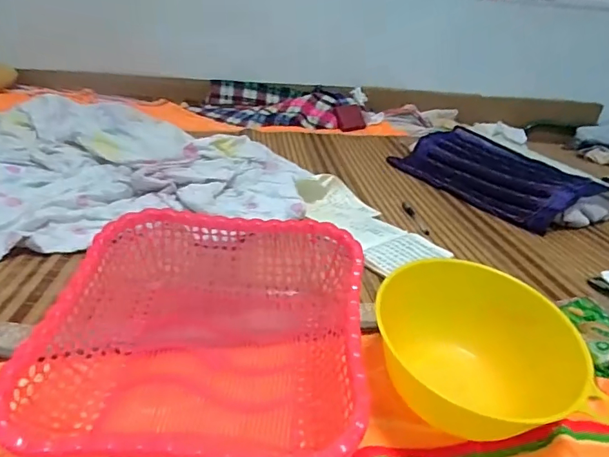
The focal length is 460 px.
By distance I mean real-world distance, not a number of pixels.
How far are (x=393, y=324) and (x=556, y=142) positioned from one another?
145.7cm

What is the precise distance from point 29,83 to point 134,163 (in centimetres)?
85.6

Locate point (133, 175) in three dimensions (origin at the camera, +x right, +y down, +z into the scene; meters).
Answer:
(-0.321, -0.099, 0.874)

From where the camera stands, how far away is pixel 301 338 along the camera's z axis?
528 millimetres

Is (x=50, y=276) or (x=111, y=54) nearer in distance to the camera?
(x=50, y=276)

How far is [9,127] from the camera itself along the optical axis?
99.6cm

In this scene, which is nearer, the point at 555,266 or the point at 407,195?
the point at 555,266

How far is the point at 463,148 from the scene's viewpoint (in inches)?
45.65

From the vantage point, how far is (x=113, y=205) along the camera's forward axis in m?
0.824

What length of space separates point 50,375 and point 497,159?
1.005 metres

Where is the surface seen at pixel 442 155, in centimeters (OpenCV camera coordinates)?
(35.1, -18.6, 114.8)

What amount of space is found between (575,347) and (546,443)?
9.4cm

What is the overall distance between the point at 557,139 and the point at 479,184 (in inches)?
33.53

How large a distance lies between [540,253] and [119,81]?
154.8cm

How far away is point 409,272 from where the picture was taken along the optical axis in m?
0.531

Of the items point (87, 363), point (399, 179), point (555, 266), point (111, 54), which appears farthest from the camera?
point (111, 54)

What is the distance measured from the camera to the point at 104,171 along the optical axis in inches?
35.19

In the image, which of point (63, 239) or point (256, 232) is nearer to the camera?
point (256, 232)

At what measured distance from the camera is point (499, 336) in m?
0.467

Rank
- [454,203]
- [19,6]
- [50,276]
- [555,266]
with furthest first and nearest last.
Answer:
[19,6]
[454,203]
[555,266]
[50,276]

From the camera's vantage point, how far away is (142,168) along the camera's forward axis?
35.44 inches

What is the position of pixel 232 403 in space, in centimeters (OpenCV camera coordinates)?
(-7.4, 18.1, 47.5)

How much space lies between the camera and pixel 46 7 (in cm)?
149.8
